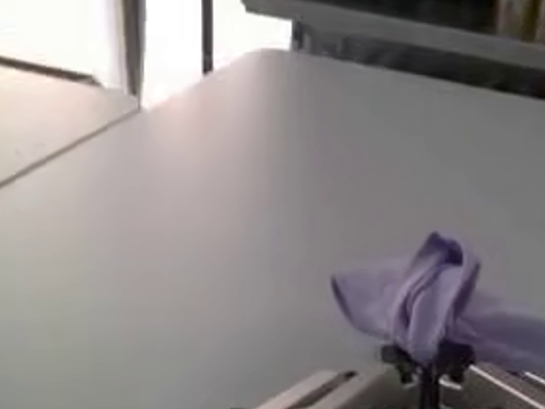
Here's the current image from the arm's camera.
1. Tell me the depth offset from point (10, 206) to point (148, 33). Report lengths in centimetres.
174.2 centimetres
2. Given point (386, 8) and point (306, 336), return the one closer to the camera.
point (306, 336)
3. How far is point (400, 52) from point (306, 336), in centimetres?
113.9 centimetres
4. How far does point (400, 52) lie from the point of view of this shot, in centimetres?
133.0 centimetres
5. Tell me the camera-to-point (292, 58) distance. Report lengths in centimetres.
63.3 centimetres
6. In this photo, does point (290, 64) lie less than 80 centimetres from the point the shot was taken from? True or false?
true
